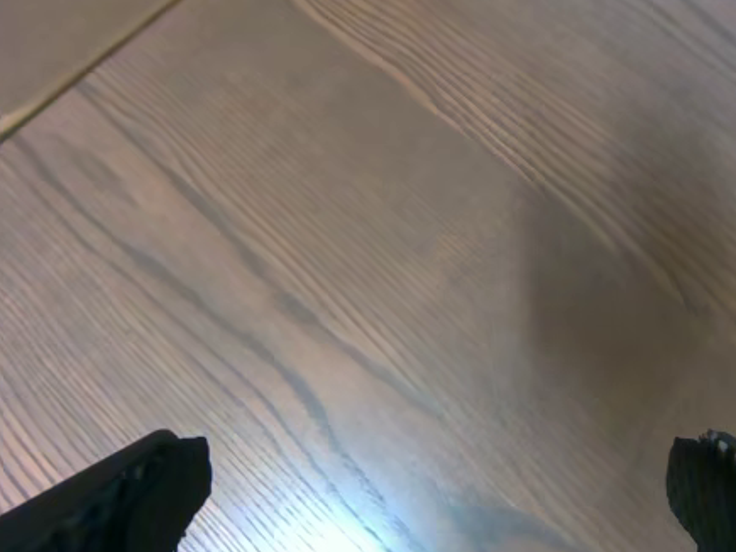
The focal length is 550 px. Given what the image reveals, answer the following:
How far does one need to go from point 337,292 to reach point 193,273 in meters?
0.115

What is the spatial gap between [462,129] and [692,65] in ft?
0.686

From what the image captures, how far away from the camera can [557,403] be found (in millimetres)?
376

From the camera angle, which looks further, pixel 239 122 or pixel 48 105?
pixel 48 105

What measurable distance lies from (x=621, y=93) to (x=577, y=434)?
0.925 feet

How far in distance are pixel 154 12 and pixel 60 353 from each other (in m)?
0.312

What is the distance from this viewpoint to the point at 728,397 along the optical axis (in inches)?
14.10

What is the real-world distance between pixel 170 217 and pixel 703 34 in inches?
18.91

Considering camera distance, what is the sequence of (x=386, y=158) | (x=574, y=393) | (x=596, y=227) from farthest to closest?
(x=386, y=158)
(x=596, y=227)
(x=574, y=393)

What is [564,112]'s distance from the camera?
0.441 metres

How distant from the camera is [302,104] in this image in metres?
0.479

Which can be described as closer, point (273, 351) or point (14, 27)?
point (273, 351)

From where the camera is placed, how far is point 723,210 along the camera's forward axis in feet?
1.301

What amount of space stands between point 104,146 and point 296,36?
0.190m

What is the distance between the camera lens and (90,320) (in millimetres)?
449

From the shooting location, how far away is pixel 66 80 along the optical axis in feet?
1.699

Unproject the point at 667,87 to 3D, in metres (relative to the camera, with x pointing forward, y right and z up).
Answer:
(0.434, 0.254, 0.161)

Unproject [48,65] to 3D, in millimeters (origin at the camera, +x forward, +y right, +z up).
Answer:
(501, -269, 180)

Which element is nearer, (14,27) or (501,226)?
(501,226)

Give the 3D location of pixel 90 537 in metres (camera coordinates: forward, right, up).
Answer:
(0.076, -0.035, -0.034)

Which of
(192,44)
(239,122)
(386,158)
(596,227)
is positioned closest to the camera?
(596,227)

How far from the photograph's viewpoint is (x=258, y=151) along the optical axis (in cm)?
47.2

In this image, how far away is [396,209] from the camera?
438 millimetres
